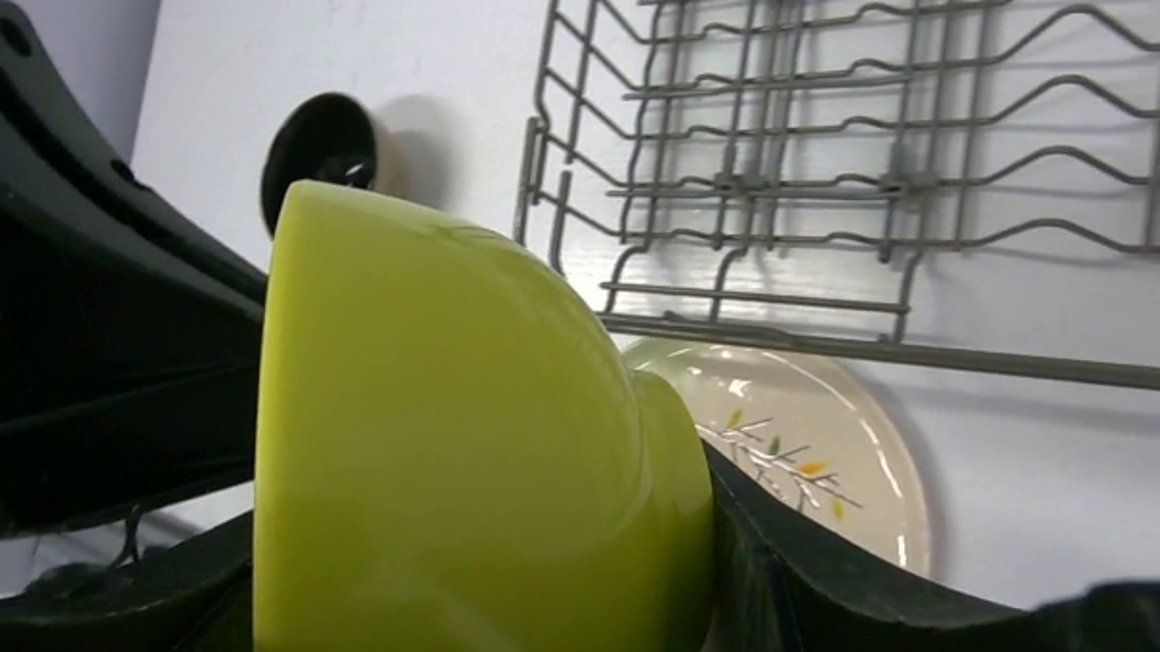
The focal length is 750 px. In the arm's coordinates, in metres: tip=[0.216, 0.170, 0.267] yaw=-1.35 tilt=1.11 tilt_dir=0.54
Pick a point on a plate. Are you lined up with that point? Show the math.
Plate: at (798, 422)
Going straight down, the gripper lands at: (842, 461)
Offset right in the image: about -0.020 m
Offset up in the image: about 0.020 m
Image right, in the arm's axes = (cos(yaw), sin(yaw)) = (cos(-1.35), sin(-1.35)) = (0.219, -0.976)
Image up, in the arm's axes = (-sin(yaw), cos(yaw)) = (0.976, 0.219)
Move = offset right * image right + offset up * image up = -0.020 * (0.219, -0.976) + 0.020 * (0.976, 0.219) = (0.015, 0.024) m
New position = tip + move = (0.216, 0.170) + (0.015, 0.024) = (0.231, 0.194) m
Distance to move = sqrt(0.015^2 + 0.024^2) = 0.028 m
Lined up (within 0.02 m)? 0.028 >= 0.02, so no
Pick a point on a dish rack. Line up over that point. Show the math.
Dish rack: at (890, 163)
Going straight down, the gripper lands at: (842, 461)
Offset right in the image: about 0.030 m
Offset up in the image: about 0.145 m
Image right, in the arm's axes = (cos(yaw), sin(yaw)) = (cos(-1.35), sin(-1.35)) = (0.219, -0.976)
Image up, in the arm's axes = (-sin(yaw), cos(yaw)) = (0.976, 0.219)
Move = offset right * image right + offset up * image up = 0.030 * (0.219, -0.976) + 0.145 * (0.976, 0.219) = (0.148, 0.002) m
New position = tip + move = (0.216, 0.170) + (0.148, 0.002) = (0.364, 0.172) m
Distance to move = sqrt(0.148^2 + 0.002^2) = 0.148 m
Lined up before moving (within 0.02 m)? 0.148 >= 0.02, so no
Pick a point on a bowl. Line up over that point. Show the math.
Bowl: at (483, 530)
Going straight down, the gripper lands at: (842, 461)
Offset right in the image: about 0.038 m (measured parallel to the ground, though from here the point appears left of the landing spot)
Offset up in the image: about -0.010 m
Image right, in the arm's axes = (cos(yaw), sin(yaw)) = (cos(-1.35), sin(-1.35)) = (0.219, -0.976)
Image up, in the arm's axes = (-sin(yaw), cos(yaw)) = (0.976, 0.219)
Move = offset right * image right + offset up * image up = 0.038 * (0.219, -0.976) + (-0.010) * (0.976, 0.219) = (-0.001, -0.039) m
New position = tip + move = (0.216, 0.170) + (-0.001, -0.039) = (0.215, 0.131) m
Distance to move = sqrt((-0.001)^2 + (-0.039)^2) = 0.039 m
Lined up before moving (within 0.02 m)? 0.039 >= 0.02, so no
